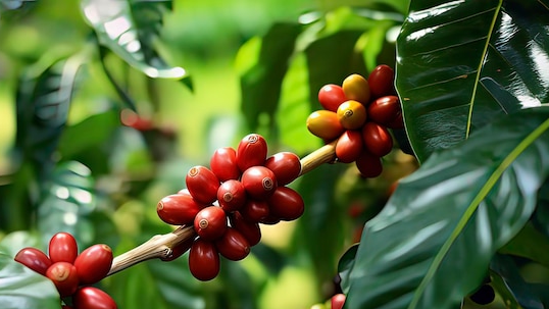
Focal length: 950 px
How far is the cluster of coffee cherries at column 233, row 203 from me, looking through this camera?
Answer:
300 mm
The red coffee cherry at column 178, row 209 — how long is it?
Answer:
15 mm
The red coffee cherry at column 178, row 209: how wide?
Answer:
10 mm
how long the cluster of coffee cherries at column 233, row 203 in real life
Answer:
51 mm
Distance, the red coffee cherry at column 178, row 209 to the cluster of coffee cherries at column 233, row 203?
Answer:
18 mm
